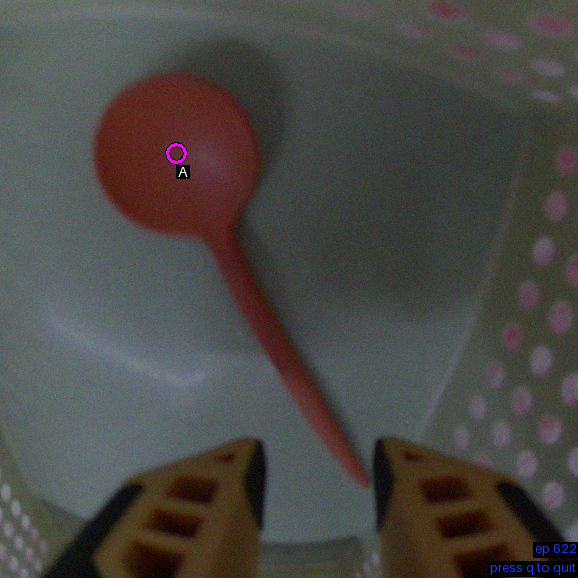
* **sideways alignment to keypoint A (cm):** 3.7 to the left
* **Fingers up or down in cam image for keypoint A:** up
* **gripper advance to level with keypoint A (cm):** 3.0
